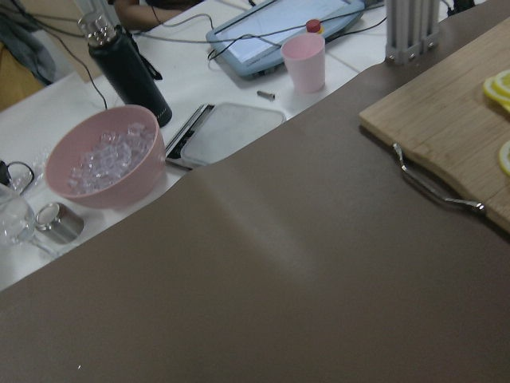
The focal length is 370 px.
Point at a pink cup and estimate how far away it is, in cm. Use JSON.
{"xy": [305, 61], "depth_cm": 55.8}
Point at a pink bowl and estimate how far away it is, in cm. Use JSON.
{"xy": [103, 155], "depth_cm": 57.8}
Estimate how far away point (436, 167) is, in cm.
37.9
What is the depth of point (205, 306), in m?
0.351
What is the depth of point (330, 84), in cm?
61.5
